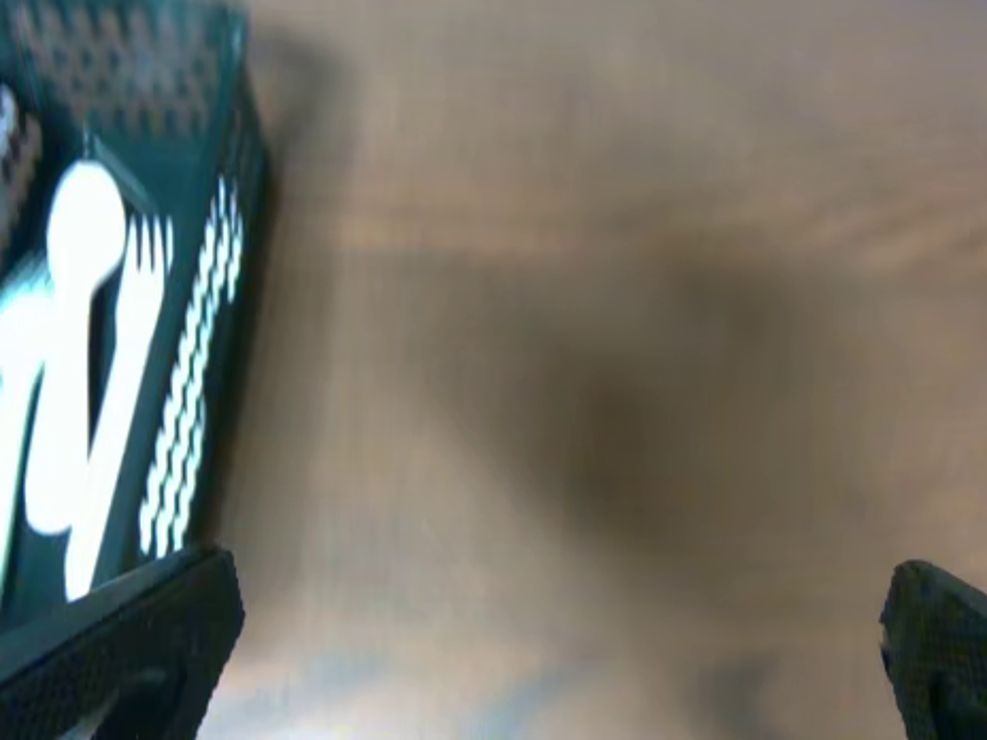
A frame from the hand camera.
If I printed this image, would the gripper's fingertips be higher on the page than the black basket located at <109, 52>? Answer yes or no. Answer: No.
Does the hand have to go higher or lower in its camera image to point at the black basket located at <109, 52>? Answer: Nudge it up.
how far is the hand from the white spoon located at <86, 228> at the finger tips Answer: Close to 32cm.
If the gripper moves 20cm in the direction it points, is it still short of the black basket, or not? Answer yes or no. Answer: yes
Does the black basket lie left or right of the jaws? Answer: Should be left.
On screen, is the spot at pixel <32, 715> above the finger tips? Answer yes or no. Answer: No.
